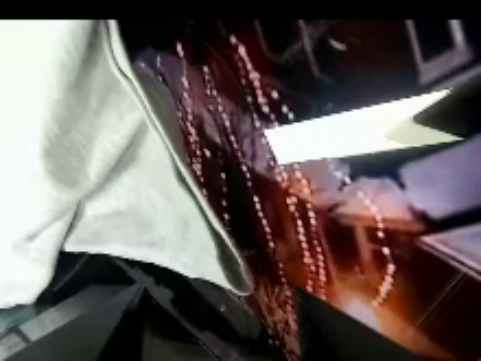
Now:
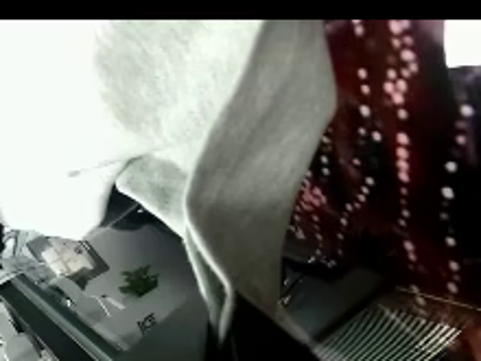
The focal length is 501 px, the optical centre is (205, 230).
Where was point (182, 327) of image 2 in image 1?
on the gripper
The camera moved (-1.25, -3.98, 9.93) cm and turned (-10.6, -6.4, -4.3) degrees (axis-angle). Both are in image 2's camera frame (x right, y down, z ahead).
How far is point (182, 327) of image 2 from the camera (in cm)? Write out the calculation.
Match in image 1: it moves with the camera, so can't triangulate
Depth by eye ≈ 12.4 cm
